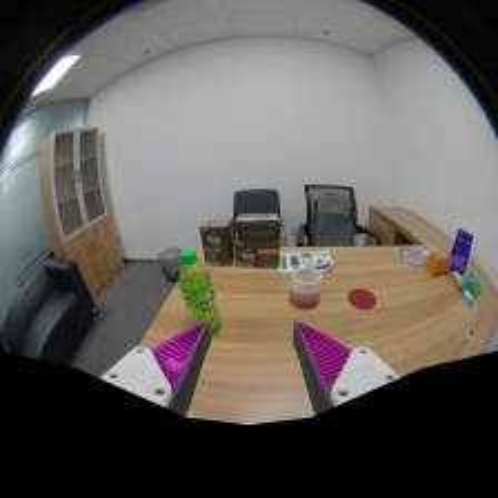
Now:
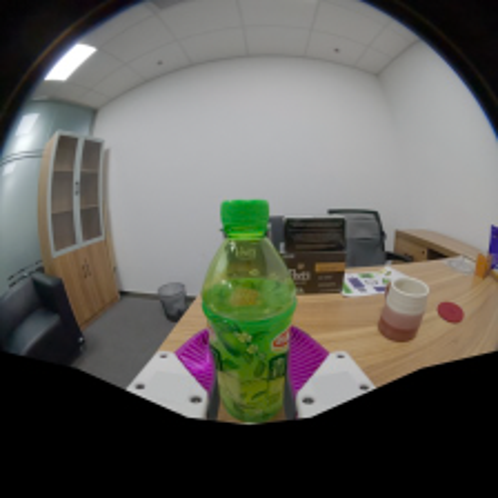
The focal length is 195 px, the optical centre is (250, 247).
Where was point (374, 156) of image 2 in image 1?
[358, 134]
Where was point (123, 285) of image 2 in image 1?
[126, 254]
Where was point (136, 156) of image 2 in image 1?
[131, 138]
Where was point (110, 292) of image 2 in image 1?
[115, 261]
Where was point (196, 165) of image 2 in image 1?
[187, 143]
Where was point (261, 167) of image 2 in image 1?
[246, 144]
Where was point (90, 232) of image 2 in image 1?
[93, 212]
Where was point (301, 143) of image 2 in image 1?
[284, 121]
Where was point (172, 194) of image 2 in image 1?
[166, 170]
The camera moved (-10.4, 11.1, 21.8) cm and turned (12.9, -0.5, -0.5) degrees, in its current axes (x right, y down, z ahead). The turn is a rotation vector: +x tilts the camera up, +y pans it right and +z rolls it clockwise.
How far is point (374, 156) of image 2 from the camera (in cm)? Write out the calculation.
Match in image 1: (358, 134)
Lens distortion: too large to triangulate
Estimated depth ≈ 138.1 cm
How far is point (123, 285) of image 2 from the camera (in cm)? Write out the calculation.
Match in image 1: (126, 254)
Lens distortion: too large to triangulate
Estimated depth ≈ 193.2 cm
